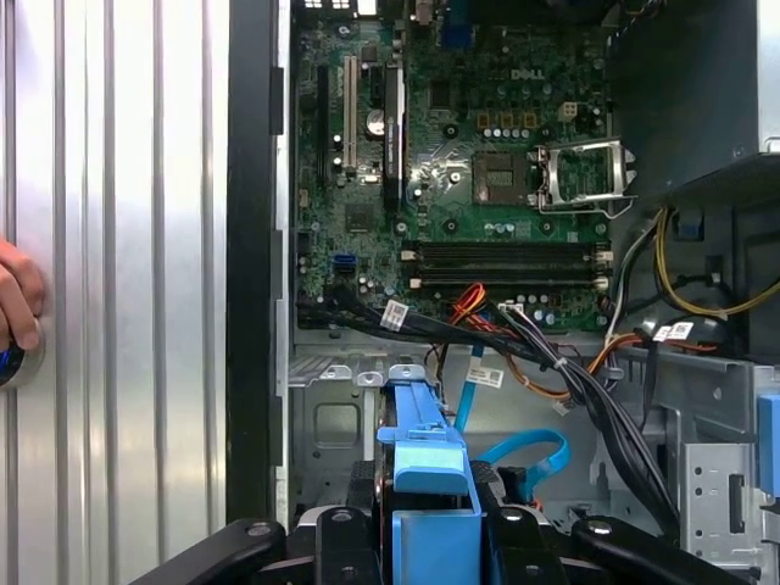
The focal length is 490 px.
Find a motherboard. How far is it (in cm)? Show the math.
Position in the image: (423, 122)
Edges: (451, 302), (455, 30)
Size in the image = √((455 − 451)² + (302 − 30)²) = 272 px
Physical size ≈ 21.1 cm
Distance = focal length × physical size / size in the image = 490 × 21.1 / 272 = 38.0 cm
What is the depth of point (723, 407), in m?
0.254
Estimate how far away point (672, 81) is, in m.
0.311
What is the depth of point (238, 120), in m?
0.217
